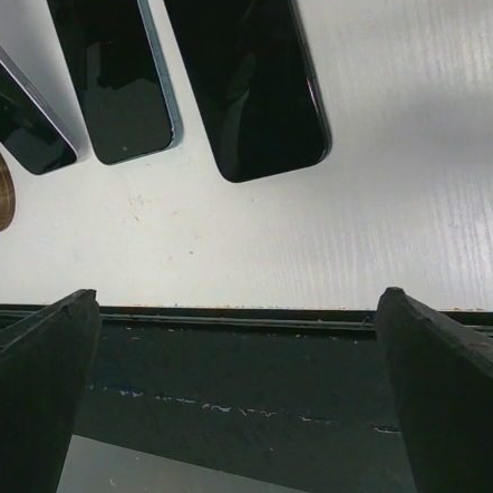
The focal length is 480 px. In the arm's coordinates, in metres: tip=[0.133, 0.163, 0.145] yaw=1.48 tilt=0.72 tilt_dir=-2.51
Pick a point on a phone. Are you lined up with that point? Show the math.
Phone: at (96, 0)
Spot straight below the gripper: (366, 196)
Error right in the picture ≈ -0.172 m
Error up in the picture ≈ 0.102 m
Picture right, in the arm's axes = (cos(yaw), sin(yaw)) = (cos(1.48), sin(1.48)) = (0.091, 0.996)
Picture up, in the arm's axes = (-sin(yaw), cos(yaw)) = (-0.996, 0.091)
Move = error right × picture right + error up × picture up = -0.172 × (0.091, 0.996) + 0.102 × (-0.996, 0.091) = (-0.117, -0.162) m
New position = tip + move = (0.133, 0.163) + (-0.117, -0.162) = (0.016, 0.001) m
Distance to move = √((-0.117)² + (-0.162)²) = 0.200 m
Lined up (within 0.02 m)? 0.200 ≥ 0.02, so no
